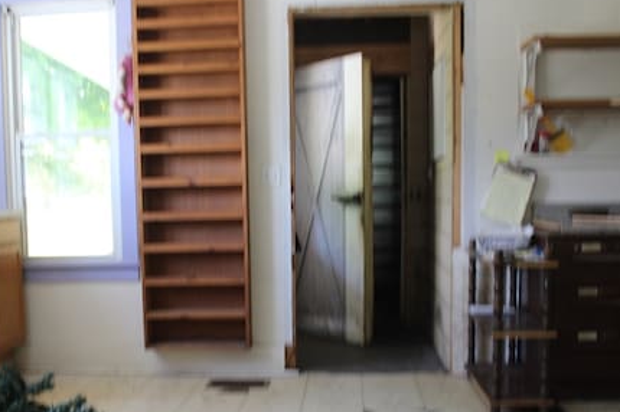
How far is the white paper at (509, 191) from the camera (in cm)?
445.3
